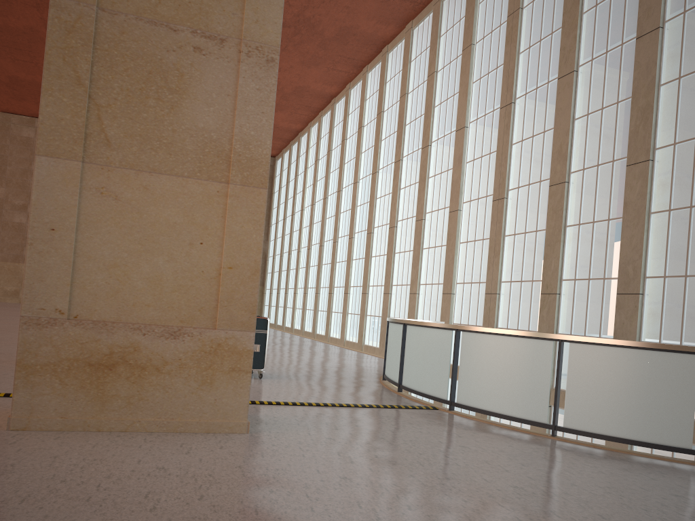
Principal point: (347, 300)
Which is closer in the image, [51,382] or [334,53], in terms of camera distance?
[51,382]

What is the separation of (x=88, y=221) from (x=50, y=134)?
1184 mm

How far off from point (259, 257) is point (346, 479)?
11.5 ft

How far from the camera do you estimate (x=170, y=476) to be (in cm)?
623

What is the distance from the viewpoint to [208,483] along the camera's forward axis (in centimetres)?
611

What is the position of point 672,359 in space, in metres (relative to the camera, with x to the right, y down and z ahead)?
(5.03, 0.93, 9.30)

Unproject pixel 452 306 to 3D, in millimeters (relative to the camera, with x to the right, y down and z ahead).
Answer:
(4361, 268, 24980)

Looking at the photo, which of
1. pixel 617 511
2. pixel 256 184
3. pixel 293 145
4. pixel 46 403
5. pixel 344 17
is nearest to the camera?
pixel 617 511

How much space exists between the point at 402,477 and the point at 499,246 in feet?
53.2

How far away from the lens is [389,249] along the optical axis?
3162cm

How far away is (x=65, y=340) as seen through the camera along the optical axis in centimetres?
782

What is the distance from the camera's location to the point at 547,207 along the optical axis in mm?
19689

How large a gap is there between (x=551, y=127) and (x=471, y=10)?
876 cm

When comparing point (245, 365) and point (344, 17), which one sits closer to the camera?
point (245, 365)

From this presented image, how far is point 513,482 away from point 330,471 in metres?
2.19

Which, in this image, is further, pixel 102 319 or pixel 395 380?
pixel 395 380

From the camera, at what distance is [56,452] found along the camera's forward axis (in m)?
6.79

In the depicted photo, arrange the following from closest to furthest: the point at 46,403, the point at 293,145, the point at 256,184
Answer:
1. the point at 46,403
2. the point at 256,184
3. the point at 293,145

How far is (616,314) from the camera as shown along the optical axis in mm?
16251

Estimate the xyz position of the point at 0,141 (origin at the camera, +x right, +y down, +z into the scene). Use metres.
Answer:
(-31.80, -14.52, 55.02)

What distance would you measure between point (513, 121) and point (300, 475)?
1863cm

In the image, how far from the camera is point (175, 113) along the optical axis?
8270 mm

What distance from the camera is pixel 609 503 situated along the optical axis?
659 cm
